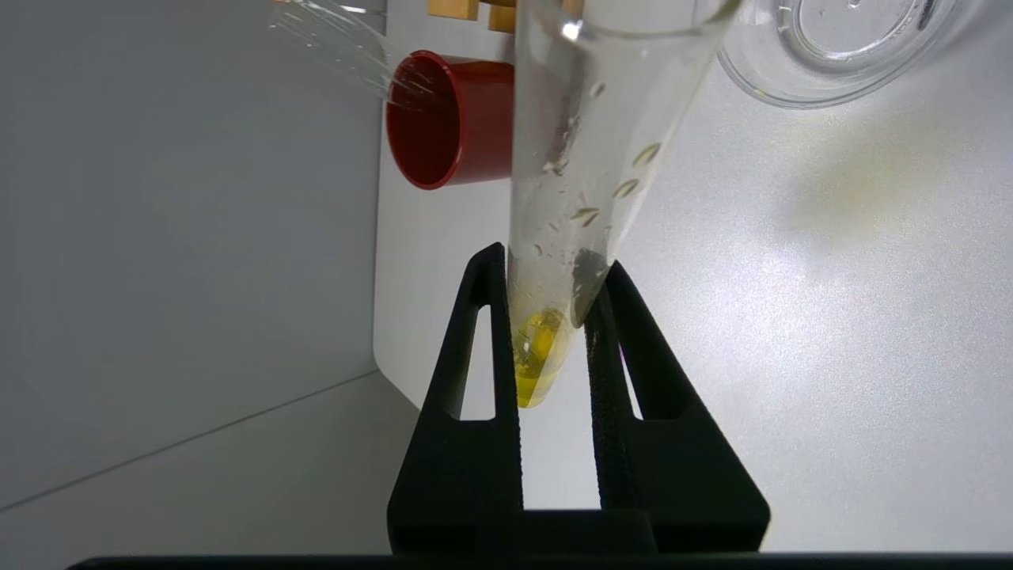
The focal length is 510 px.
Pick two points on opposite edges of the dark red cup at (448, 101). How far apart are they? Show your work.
True size ≈ 7.1 cm
Endpoints: (447, 183), (450, 57)
Apparent size = √((450 - 447)² + (183 - 57)²) = 126 px
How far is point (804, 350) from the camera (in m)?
0.265
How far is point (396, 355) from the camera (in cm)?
59.4
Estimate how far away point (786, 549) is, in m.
0.295
